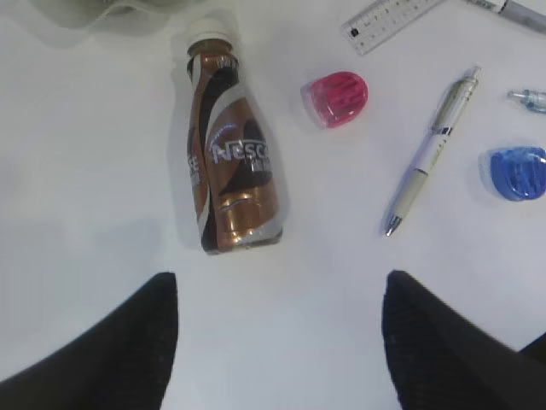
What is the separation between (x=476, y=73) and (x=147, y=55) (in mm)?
261

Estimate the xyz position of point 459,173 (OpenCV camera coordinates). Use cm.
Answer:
(14.5, -1.4, 33.0)

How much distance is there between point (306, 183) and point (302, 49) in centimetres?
10.8

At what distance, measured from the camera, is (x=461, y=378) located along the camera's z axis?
0.074 meters

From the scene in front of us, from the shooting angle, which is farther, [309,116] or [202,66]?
[309,116]

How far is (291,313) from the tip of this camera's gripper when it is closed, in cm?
21.0

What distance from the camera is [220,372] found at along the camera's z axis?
1.042 feet

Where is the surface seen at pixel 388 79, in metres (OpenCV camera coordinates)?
(0.092, -0.090, 0.337)

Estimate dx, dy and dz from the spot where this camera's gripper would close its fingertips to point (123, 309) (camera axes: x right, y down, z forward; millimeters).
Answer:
(-36, -5, -25)

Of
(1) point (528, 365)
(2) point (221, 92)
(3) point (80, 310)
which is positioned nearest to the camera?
(1) point (528, 365)

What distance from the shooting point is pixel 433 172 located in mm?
330

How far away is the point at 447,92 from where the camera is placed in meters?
0.335

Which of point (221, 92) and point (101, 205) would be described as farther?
point (101, 205)

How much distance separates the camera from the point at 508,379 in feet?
0.225

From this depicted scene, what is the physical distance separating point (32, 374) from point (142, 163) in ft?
0.892

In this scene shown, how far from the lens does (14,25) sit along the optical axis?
0.340 m

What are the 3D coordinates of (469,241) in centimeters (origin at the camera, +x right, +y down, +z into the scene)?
(15.1, 3.8, 32.6)

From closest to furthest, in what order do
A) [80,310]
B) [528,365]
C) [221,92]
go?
[528,365] → [221,92] → [80,310]

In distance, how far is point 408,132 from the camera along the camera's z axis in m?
0.333

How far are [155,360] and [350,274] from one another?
0.241 meters

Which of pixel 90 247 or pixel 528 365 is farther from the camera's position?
pixel 90 247

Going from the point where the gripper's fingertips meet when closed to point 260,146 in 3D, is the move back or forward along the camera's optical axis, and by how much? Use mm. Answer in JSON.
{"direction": "forward", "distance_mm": 167}

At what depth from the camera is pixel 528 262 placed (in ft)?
1.066

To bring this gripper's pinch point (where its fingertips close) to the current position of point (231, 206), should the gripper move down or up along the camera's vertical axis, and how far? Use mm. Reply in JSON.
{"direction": "up", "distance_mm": 22}

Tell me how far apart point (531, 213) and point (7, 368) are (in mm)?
417

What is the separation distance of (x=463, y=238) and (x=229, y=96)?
0.682 ft

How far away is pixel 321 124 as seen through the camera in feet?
1.095
